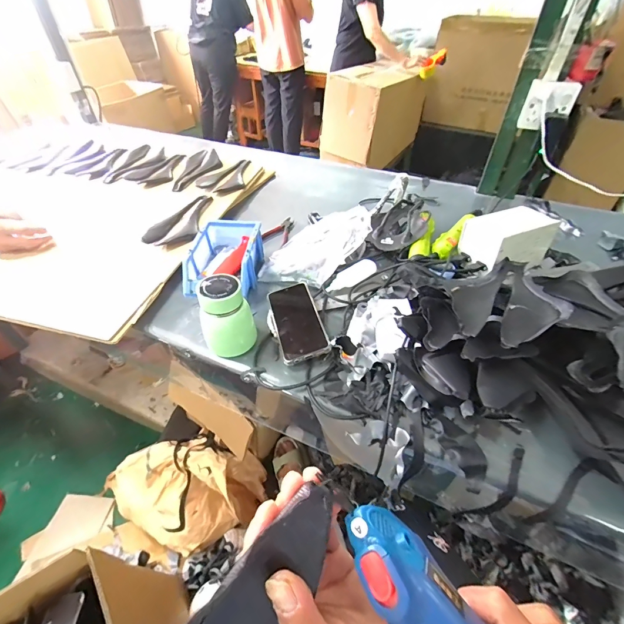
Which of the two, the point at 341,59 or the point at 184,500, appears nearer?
the point at 184,500

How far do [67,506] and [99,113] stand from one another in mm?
1596

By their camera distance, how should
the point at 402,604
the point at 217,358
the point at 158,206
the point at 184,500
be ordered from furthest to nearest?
1. the point at 184,500
2. the point at 158,206
3. the point at 217,358
4. the point at 402,604

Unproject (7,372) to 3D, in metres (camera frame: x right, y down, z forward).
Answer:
(-1.384, 0.276, 1.526)

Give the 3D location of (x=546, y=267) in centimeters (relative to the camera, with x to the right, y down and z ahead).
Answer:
(48.8, -9.2, 69.8)

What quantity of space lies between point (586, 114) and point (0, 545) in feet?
11.30

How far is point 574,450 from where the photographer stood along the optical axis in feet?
1.43

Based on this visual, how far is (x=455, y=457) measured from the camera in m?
0.43

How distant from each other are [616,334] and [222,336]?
56.2 centimetres

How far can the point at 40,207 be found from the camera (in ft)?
2.87

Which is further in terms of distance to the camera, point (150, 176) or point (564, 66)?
point (150, 176)

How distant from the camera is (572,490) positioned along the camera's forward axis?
1.350 feet

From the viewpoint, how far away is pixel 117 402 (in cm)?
126.9

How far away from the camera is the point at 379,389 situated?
0.49m

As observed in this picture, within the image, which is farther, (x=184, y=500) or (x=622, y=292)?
(x=184, y=500)

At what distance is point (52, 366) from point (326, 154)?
66.84 inches

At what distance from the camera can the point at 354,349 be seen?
52.9 centimetres

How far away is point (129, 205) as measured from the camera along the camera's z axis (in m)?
0.90

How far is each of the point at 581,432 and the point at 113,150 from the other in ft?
4.57

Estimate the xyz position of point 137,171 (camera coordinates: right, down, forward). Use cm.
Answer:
(-53.6, -43.0, 102.9)

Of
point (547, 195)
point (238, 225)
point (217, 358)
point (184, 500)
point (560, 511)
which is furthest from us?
point (547, 195)

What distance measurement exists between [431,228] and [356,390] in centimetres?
42.5

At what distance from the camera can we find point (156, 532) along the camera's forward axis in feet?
3.34
